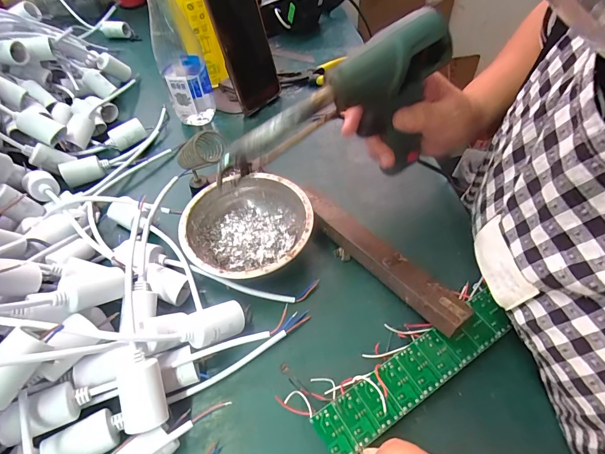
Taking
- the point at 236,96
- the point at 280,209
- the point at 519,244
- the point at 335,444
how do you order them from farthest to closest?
the point at 236,96 > the point at 280,209 > the point at 335,444 > the point at 519,244

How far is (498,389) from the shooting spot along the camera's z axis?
27.1 cm

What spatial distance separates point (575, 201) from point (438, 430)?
0.186 m

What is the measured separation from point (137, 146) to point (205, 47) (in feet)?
0.553

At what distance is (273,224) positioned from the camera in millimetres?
379

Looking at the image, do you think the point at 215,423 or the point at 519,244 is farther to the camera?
the point at 215,423

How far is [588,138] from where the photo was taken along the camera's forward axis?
180mm

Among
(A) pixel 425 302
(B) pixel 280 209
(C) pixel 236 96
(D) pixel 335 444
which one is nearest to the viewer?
(D) pixel 335 444

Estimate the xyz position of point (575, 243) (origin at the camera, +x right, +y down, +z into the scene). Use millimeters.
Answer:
(149, 9, 193)

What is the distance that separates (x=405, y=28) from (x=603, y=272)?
18.3 centimetres

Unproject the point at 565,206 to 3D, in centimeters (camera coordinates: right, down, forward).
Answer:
(14.4, -1.1, 19.4)

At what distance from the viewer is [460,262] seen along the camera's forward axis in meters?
0.342

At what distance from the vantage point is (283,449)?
254mm

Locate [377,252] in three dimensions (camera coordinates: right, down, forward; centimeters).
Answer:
(6.9, 2.3, 32.3)

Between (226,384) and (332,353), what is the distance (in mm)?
91

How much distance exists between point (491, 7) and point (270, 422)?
1035 millimetres

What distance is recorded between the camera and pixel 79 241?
1.101ft

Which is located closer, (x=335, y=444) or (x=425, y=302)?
(x=335, y=444)

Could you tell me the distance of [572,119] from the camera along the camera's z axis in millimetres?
193

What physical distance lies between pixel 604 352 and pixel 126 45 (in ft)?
2.490

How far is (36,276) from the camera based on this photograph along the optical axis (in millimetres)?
277

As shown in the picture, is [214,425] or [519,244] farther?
[214,425]

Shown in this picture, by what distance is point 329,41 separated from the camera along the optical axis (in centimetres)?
58.5
